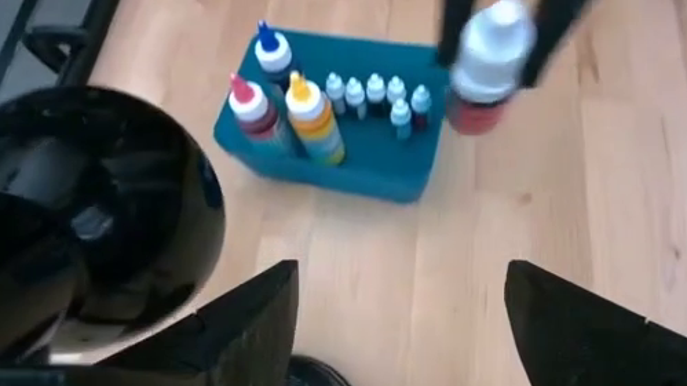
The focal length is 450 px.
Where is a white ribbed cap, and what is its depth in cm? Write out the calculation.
Pixel: (497, 37)
Edges: (462, 37), (523, 61)
Apparent size = √((523 - 462)² + (61 - 37)²) = 66 px
Real size ≈ 1.5 cm
Distance from the camera = focal length × real size / apparent size = 450 × 1.5 / 66 = 10.2 cm
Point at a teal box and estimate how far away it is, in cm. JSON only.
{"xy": [326, 55], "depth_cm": 40.0}
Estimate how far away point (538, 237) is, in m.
0.37
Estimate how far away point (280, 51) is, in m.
0.36
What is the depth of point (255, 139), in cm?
36.9
